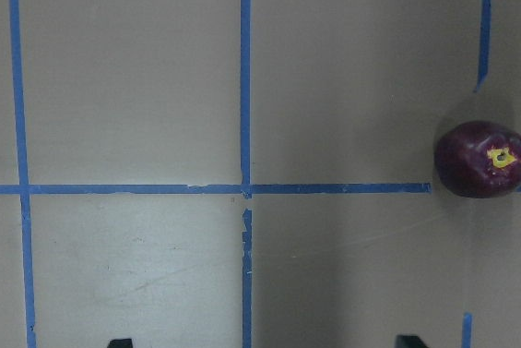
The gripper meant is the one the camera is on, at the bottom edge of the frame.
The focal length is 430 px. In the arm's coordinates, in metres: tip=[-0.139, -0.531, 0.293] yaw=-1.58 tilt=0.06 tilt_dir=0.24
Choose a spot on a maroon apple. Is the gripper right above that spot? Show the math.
Maroon apple: pixel (479, 153)
Where the gripper would land: (246, 230)
Error right in the picture ≈ 0.204 m
Error up in the picture ≈ 0.075 m
Picture right, in the arm's axes = (cos(yaw), sin(yaw)) = (cos(-1.58), sin(-1.58)) = (-0.009, -1.000)
Picture up, in the arm's axes = (-sin(yaw), cos(yaw)) = (1.000, -0.009)
Move = error right × picture right + error up × picture up = 0.204 × (-0.009, -1.000) + 0.075 × (1.000, -0.009) = (0.073, -0.205) m
Target = tip + move = (-0.139, -0.531) + (0.073, -0.205) = (-0.066, -0.736) m
Length of the move = √(0.073² + (-0.205)²) = 0.218 m
Lined up (within 0.02 m)? 0.218 ≥ 0.02, so no
